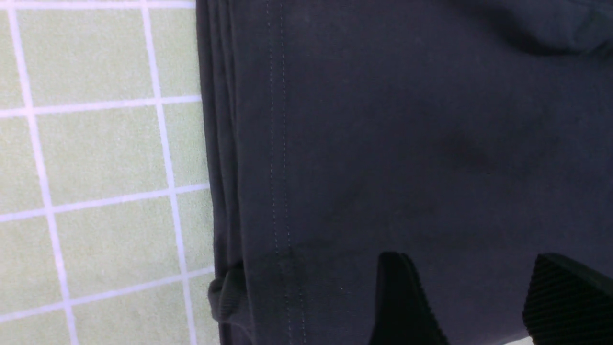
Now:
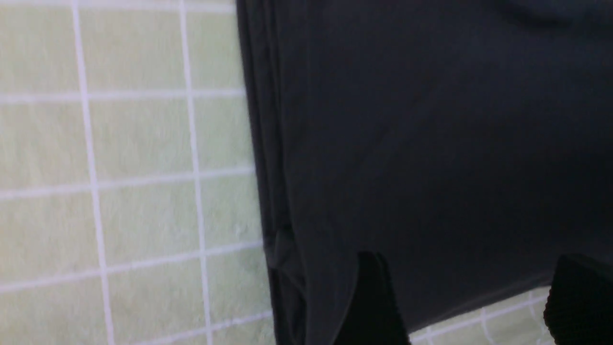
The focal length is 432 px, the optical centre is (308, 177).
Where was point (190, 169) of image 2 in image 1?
out of view
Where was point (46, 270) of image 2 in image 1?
out of view
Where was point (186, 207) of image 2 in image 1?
out of view
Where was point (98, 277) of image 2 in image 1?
out of view
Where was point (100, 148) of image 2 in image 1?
out of view
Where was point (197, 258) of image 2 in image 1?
out of view
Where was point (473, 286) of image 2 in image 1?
out of view
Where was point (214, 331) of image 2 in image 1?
out of view
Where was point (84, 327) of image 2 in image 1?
out of view
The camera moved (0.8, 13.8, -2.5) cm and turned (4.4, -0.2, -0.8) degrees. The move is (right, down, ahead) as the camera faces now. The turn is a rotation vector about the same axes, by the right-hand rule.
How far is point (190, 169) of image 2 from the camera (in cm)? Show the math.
In image 1: out of view, so can't triangulate
Depth by eye ≈ 22.4 cm
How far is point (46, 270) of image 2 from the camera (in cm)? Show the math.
In image 1: out of view, so can't triangulate
Depth by eye ≈ 20.1 cm
